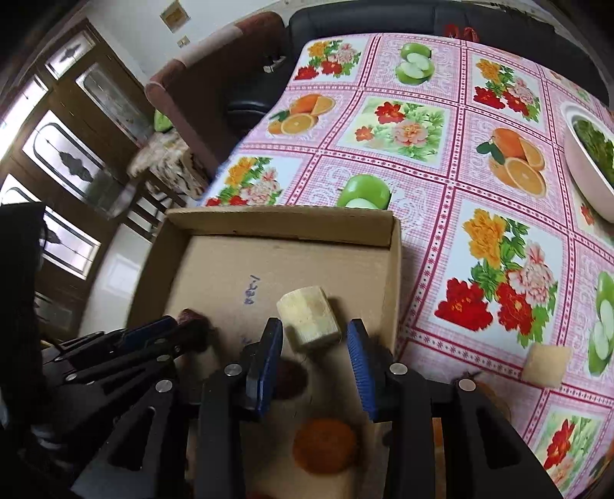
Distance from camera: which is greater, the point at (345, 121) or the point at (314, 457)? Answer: the point at (345, 121)
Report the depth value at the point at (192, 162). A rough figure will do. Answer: approx. 1168 millimetres
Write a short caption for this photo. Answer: Gripper with pale block over cardboard box
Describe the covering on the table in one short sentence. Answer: The table has a pink-and-white patterned tablecloth printed with flowers and fruit.
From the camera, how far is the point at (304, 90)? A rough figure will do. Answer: approx. 261 millimetres
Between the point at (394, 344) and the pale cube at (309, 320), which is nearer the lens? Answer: the point at (394, 344)
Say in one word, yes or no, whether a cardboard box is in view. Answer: Yes
